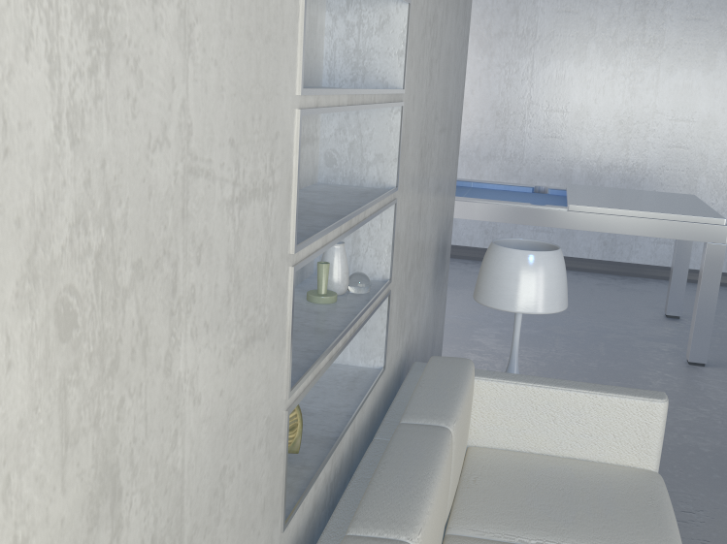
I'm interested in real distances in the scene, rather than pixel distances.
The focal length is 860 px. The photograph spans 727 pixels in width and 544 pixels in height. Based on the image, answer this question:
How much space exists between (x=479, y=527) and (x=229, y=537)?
3.63ft

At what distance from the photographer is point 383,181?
2288mm

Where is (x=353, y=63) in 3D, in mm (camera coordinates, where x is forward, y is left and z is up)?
(2241, 24, 538)

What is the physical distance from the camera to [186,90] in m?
0.95

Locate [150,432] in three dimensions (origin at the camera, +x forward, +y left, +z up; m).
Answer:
(0.94, 0.23, -0.17)

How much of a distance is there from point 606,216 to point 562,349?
82 centimetres

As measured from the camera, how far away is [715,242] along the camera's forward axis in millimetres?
4695

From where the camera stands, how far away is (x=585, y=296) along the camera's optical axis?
20.9ft

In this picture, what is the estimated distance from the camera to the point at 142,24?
0.83m

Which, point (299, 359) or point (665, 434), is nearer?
point (299, 359)

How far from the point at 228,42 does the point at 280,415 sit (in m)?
0.65

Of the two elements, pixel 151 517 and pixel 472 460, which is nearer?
pixel 151 517

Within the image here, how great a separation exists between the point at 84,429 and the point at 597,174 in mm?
6709

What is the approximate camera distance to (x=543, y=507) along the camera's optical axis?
7.51ft

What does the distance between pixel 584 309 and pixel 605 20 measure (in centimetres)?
245

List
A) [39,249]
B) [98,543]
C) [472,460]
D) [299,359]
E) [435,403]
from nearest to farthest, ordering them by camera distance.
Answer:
1. [39,249]
2. [98,543]
3. [299,359]
4. [435,403]
5. [472,460]

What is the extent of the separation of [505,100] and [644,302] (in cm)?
204

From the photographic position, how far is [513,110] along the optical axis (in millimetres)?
7117

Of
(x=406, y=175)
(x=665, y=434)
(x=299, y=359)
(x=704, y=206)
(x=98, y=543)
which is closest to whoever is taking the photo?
(x=98, y=543)

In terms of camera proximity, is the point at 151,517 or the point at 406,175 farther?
the point at 406,175

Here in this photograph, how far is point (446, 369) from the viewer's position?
252 cm

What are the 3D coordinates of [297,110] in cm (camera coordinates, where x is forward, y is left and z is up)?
(135, 10, 25)

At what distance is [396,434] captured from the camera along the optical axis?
6.73 ft
